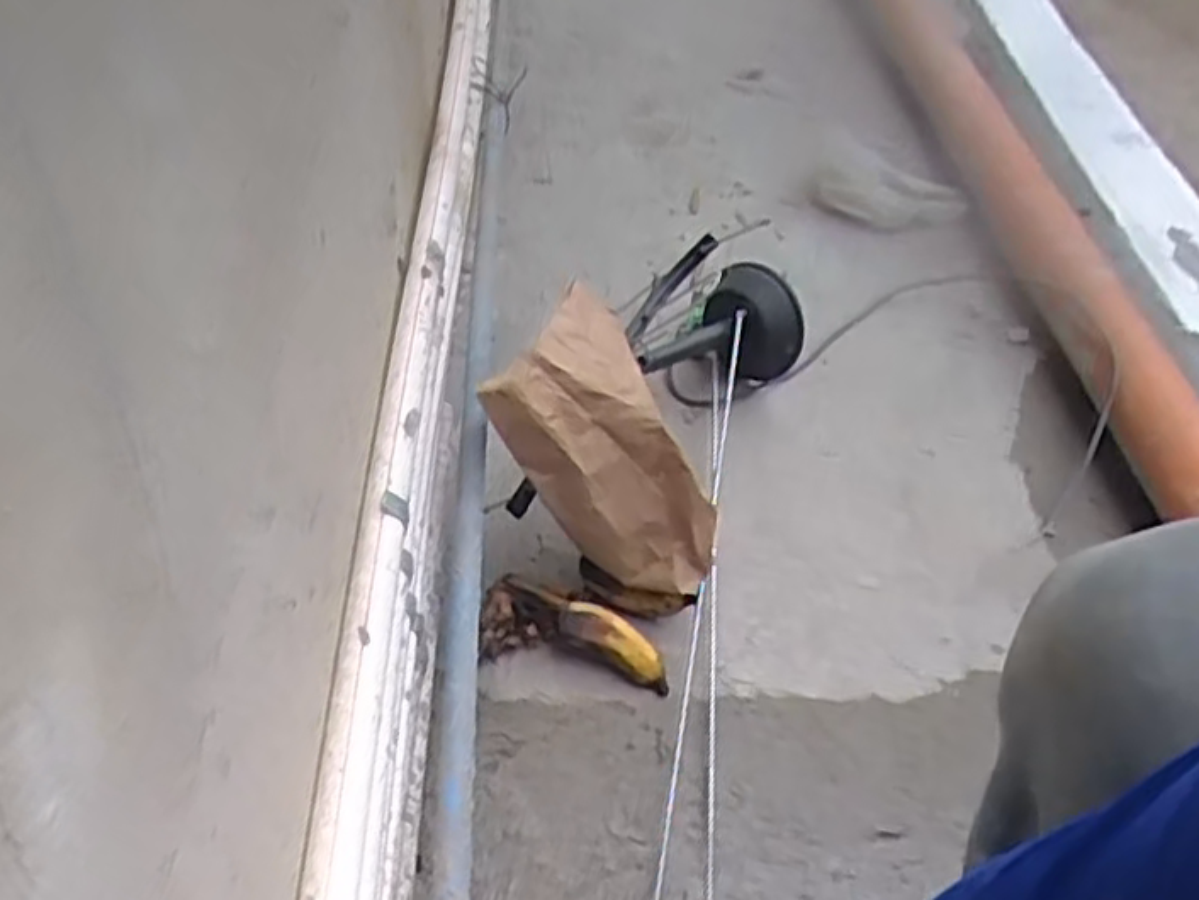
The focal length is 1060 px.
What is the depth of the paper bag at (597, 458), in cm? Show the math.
Edge pixels: (553, 311), (696, 592)
Physical size ≈ 24.2 cm
Apparent size = sqrt((696 - 553)^2 + (592 - 311)^2) = 315 px
Distance = focal length * physical size / apparent size = 1060 * 24.2 / 315 = 81.4 cm
